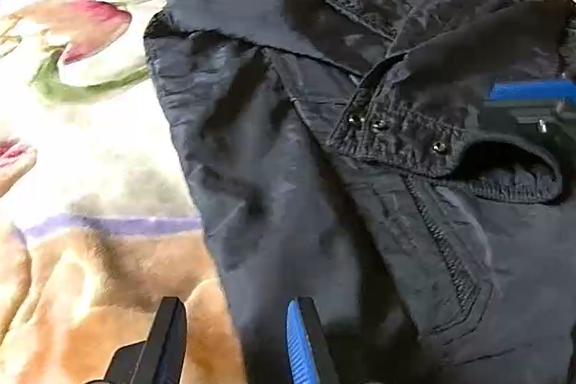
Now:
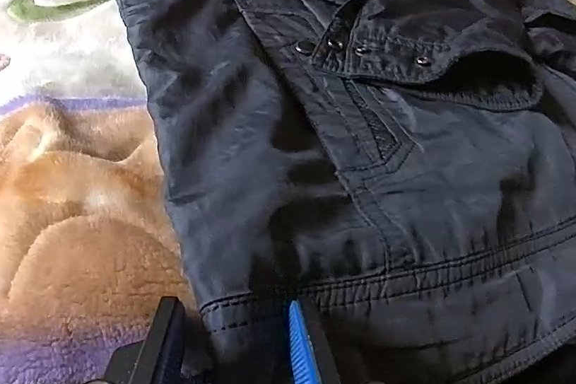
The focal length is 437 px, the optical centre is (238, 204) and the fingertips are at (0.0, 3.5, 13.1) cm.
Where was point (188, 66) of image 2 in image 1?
[245, 185]
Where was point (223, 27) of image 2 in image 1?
[277, 124]
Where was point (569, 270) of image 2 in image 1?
out of view
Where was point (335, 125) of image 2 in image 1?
[407, 260]
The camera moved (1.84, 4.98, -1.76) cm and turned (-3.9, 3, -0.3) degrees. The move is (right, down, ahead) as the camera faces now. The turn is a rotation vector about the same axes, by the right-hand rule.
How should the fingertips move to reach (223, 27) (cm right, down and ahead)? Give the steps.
Match in image 1: (277, 124)
Lens distortion: too large to triangulate
Estimated depth ≈ 24.4 cm
Right of the camera ≈ -0.9 cm
Down from the camera ≈ -10.5 cm
Offset = (right, down, depth) − fingertips = (-0.9, -10.5, 24.4) − (0.0, 3.5, 13.1) = (-0.9, -14.0, 11.3) cm
Between the fingers? no
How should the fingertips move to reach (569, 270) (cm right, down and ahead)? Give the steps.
Match in image 1: out of view, so can't triangulate
Estimated depth ≈ 14.0 cm
Right of the camera ≈ 13.6 cm
Down from the camera ≈ 2.7 cm
Offset = (right, down, depth) − fingertips = (13.6, 2.7, 14.0) − (0.0, 3.5, 13.1) = (13.6, -0.8, 0.9) cm
Between the fingers? no
